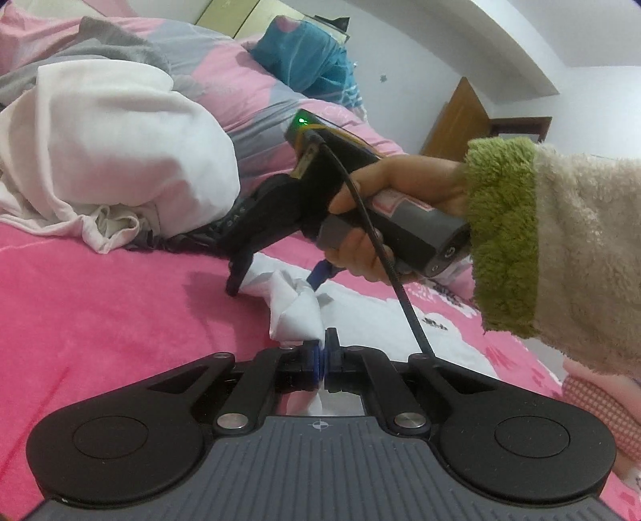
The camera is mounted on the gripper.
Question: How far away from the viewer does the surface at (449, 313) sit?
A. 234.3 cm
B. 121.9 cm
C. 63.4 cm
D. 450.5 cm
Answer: C

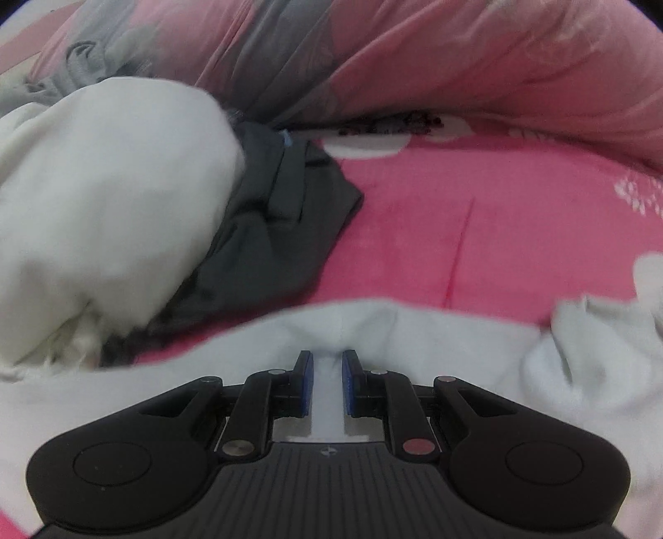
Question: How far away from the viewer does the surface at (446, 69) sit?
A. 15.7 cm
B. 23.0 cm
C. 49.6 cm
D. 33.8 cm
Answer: B

